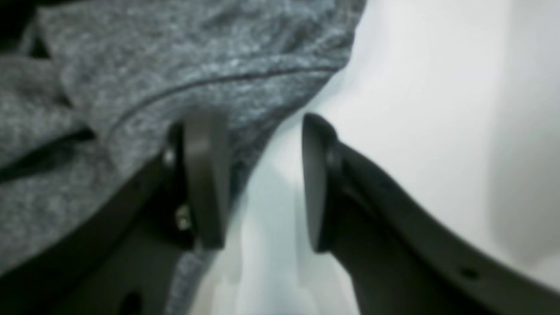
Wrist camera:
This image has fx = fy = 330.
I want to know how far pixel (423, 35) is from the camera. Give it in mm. About 167 millimetres.
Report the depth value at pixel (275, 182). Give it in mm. About 151 millimetres.
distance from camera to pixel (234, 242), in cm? About 14.8 centimetres.
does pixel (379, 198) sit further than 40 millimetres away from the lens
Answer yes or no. Yes.
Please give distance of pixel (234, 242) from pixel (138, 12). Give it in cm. About 10.0 centimetres.
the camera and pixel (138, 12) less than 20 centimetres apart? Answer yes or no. Yes.
